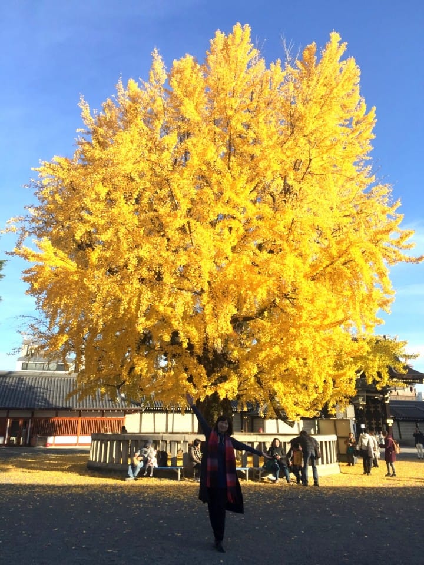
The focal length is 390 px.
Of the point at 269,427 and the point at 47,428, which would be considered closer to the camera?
the point at 269,427

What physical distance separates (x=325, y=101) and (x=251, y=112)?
6.79ft

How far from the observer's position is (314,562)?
12.3ft

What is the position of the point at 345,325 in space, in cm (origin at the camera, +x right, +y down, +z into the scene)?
(332, 106, 976)

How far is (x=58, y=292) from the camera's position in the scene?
8.21 meters

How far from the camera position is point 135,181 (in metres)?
9.18

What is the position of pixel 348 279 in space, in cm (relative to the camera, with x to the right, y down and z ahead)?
(290, -7, 837)

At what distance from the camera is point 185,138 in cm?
1159

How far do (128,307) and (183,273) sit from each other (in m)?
1.42

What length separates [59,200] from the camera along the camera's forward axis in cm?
910

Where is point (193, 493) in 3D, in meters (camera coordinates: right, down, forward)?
(-0.37, 4.24, 7.91)

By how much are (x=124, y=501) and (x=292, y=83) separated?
34.8 ft

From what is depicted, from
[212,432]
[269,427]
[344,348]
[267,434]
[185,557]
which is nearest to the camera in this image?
[185,557]

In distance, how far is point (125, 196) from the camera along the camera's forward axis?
9344 millimetres

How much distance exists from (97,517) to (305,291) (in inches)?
199

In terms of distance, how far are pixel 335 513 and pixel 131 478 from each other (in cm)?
582

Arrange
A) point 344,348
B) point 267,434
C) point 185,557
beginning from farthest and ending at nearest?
point 267,434
point 344,348
point 185,557

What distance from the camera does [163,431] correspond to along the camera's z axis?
2830 centimetres

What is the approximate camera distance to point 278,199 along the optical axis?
9.90 meters

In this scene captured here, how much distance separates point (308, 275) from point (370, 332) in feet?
10.1

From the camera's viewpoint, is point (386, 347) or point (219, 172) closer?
point (219, 172)

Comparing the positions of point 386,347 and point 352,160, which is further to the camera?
point 386,347

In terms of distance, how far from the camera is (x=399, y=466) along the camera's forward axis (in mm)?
15438
